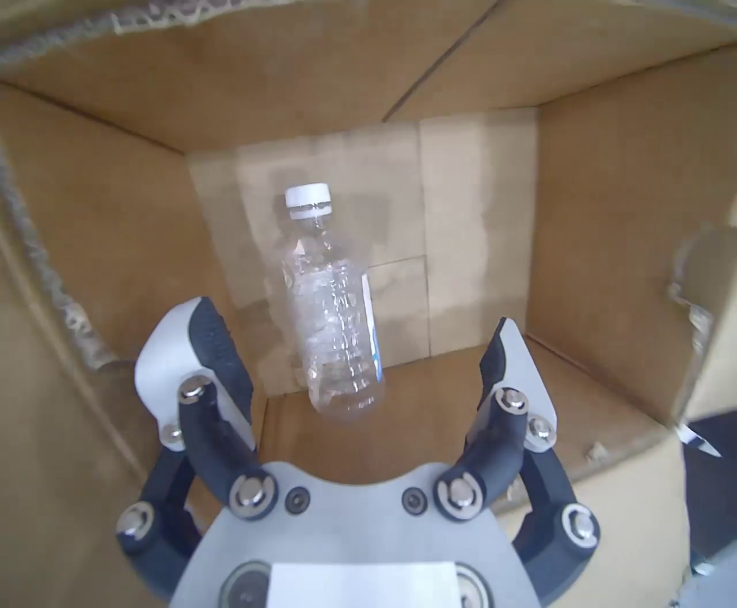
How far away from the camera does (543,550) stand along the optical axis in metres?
0.06

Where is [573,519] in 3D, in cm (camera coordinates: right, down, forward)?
(5.7, 5.7, 6.7)

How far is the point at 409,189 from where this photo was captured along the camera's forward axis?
0.25 m

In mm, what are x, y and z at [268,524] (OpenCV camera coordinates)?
(-22, 52, 63)

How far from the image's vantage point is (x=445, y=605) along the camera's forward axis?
4.6cm

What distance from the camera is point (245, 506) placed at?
0.206 feet

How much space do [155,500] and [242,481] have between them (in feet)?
0.11

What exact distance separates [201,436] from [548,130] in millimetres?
344

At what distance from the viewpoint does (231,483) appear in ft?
0.22

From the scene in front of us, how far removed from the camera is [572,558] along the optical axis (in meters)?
0.06

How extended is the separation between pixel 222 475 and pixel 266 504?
0.048 ft

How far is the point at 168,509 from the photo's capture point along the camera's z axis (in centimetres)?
7.3

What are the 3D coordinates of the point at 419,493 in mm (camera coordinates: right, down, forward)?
(15, 46, 67)

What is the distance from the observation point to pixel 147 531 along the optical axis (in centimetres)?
6.7

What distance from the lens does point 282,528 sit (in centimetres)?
6.2
